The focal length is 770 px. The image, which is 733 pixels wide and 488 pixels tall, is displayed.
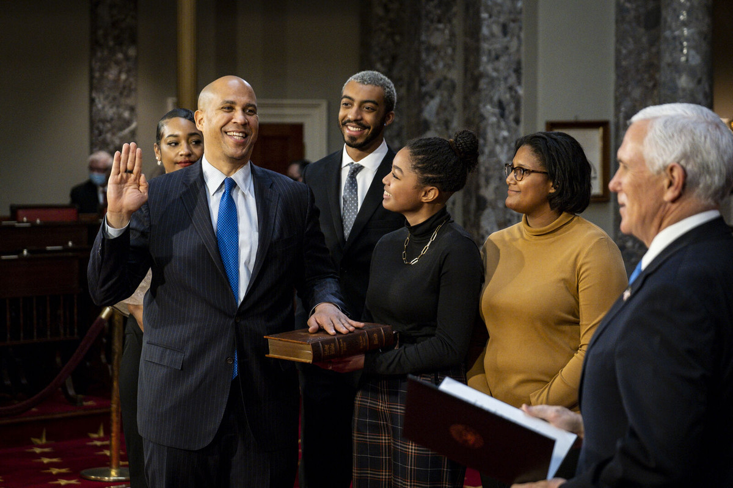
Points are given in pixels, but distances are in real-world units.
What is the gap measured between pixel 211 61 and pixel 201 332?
26.8ft

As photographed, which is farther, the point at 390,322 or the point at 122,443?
the point at 122,443

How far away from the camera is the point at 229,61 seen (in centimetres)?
984

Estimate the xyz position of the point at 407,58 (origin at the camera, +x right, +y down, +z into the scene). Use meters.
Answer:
(0.47, -2.15, 8.91)

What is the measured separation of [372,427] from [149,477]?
67 centimetres

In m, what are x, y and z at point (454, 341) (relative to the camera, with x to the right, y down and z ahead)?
(0.26, 0.29, 2.26)

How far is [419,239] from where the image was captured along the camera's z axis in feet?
7.96

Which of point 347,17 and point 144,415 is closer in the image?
point 144,415

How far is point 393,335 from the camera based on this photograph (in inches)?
90.4

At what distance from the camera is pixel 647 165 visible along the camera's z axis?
1.36 metres

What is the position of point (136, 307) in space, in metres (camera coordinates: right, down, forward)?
(-0.85, 0.23, 2.87)

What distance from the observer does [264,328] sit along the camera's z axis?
226cm

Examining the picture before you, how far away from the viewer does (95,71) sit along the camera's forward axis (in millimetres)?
9391

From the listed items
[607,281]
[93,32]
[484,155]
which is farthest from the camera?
[93,32]

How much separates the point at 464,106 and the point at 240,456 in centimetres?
523

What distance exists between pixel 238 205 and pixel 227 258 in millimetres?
188

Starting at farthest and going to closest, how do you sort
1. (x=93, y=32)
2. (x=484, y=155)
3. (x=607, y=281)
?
(x=93, y=32) → (x=484, y=155) → (x=607, y=281)

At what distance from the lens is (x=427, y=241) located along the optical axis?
7.88 feet

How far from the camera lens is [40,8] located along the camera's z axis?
950 centimetres

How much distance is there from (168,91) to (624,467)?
9150 millimetres

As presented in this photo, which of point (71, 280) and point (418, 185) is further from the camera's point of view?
point (71, 280)

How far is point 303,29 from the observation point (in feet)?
32.7

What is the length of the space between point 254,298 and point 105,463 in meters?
2.62
